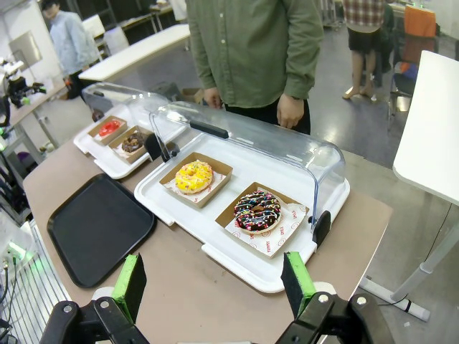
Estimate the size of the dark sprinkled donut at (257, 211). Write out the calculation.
Physical size ≈ 9.3 cm
Edge pixels: (235, 221), (279, 202)
Size in the image = √((279 - 235)² + (221 - 202)²) = 48 px
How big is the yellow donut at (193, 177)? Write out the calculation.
Physical size ≈ 9.6 cm
Edge pixels: (176, 186), (212, 168)
Size in the image = √((212 - 176)² + (186 - 168)²) = 40 px
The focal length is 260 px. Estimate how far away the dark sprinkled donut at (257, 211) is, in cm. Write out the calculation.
Distance from the camera = focal length · physical size / size in the image = 260 · 9.3 / 48 = 50.4 cm
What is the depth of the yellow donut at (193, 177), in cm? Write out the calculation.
Distance from the camera = focal length · physical size / size in the image = 260 · 9.6 / 40 = 62.4 cm
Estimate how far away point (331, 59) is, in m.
3.10
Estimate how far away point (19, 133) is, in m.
1.55
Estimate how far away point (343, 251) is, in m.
0.45
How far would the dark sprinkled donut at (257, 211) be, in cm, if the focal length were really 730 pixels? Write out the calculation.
Distance from the camera = focal length · physical size / size in the image = 730 · 9.3 / 48 = 141.4 cm
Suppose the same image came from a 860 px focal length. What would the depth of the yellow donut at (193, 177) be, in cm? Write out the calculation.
Distance from the camera = focal length · physical size / size in the image = 860 · 9.6 / 40 = 206.4 cm
